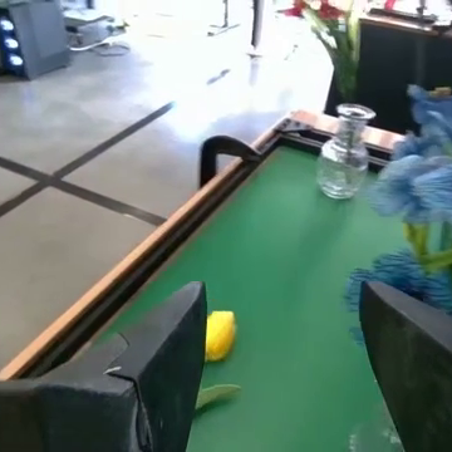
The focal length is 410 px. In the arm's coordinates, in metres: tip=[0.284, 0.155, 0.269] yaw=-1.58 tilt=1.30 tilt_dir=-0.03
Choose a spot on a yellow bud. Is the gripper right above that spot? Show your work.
Yellow bud: at (219, 335)
Spot straight below the gripper: below the picture
Error right in the picture ≈ -0.020 m
Error up in the picture ≈ 0.182 m
Picture right, in the arm's axes = (cos(yaw), sin(yaw)) = (cos(-1.58), sin(-1.58)) = (-0.009, -1.000)
Picture up, in the arm's axes = (-sin(yaw), cos(yaw)) = (1.000, -0.009)
Move = error right × picture right + error up × picture up = -0.020 × (-0.009, -1.000) + 0.182 × (1.000, -0.009) = (0.182, 0.018) m
Goal = tip + move = (0.284, 0.155) + (0.182, 0.018) = (0.466, 0.173) m
Distance to move = √(0.182² + 0.018²) = 0.183 m
Lined up (within 0.02 m)? 0.183 ≥ 0.02, so no
